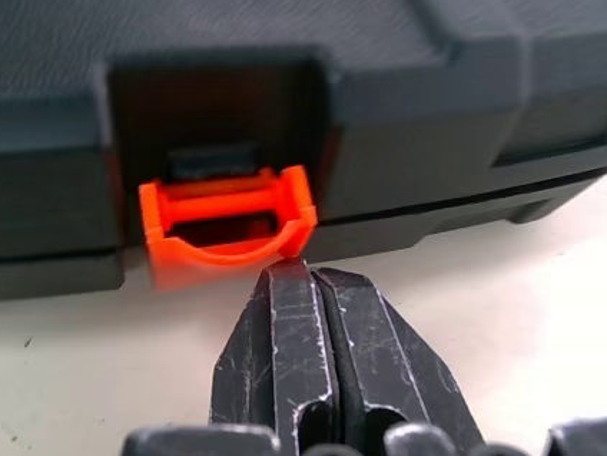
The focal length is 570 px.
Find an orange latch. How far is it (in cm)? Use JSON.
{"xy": [176, 205], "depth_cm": 9.9}
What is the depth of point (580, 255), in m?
0.16
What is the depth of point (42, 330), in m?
0.12
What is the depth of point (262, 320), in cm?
7.6
